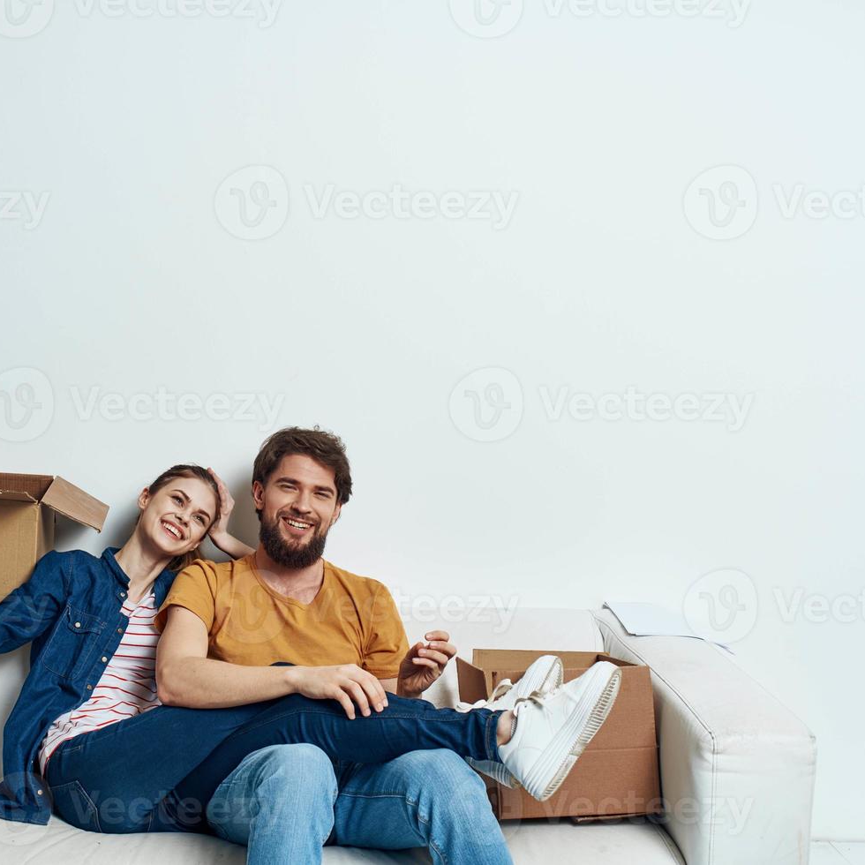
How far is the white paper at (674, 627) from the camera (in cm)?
214.8
